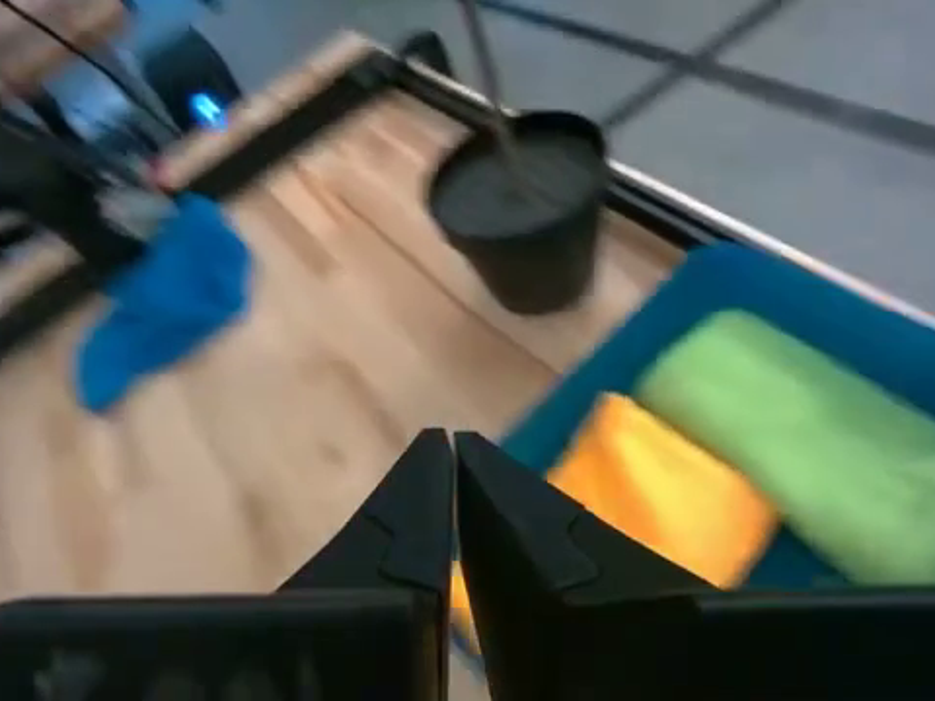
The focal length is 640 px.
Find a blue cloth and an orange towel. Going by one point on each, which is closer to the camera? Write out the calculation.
Blue cloth: pixel (180, 293), depth ~ 58.4 cm
Orange towel: pixel (643, 478), depth ~ 31.0 cm
Depths: 31.0 < 58.4
Closer to the camera: orange towel
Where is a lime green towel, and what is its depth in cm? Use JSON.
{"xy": [898, 493], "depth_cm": 26.6}
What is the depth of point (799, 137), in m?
1.570
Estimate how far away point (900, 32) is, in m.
1.653
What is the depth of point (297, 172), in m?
0.683
